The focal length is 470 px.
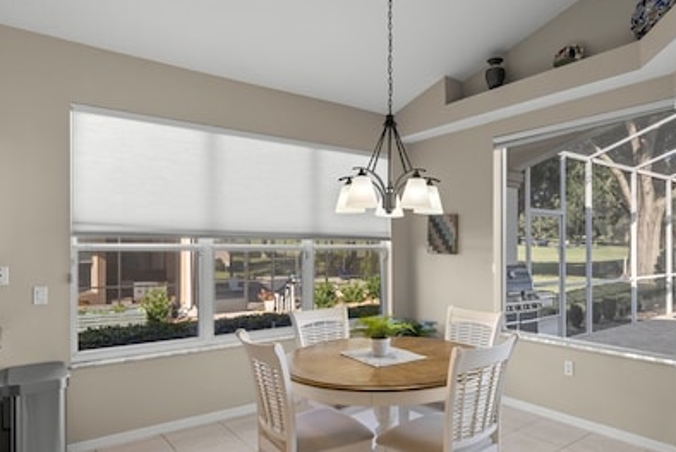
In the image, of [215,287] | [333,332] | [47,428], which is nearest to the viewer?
[47,428]

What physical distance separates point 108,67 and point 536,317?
12.6 feet

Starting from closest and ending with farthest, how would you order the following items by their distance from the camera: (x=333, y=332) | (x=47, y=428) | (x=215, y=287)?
(x=47, y=428) < (x=333, y=332) < (x=215, y=287)

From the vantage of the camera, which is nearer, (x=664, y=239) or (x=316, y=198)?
(x=664, y=239)

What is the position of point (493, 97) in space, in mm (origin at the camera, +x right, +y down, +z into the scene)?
(1324, -1079, 3886)

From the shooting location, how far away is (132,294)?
12.7ft

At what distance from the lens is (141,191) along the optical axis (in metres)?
3.81

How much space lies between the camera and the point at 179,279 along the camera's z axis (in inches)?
158

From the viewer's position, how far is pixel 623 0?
320 centimetres

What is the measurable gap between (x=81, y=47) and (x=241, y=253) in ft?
6.00

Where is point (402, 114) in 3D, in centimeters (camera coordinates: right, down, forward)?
(69, -114, 489)

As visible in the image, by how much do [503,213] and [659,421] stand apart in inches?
79.0

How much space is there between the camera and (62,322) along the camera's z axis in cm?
351

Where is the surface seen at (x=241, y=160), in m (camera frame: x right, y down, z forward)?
(-0.78, -0.54, 4.21)

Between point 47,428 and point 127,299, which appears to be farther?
point 127,299

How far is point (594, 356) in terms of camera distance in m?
3.32

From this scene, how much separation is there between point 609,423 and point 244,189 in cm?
343

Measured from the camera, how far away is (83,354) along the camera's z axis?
3606 mm

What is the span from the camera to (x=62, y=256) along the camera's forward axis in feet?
11.6

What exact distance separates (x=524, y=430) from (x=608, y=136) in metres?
2.37

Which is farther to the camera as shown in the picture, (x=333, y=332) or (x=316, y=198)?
(x=316, y=198)

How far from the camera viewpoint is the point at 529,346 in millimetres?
3816

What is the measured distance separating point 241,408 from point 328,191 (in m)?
2.05
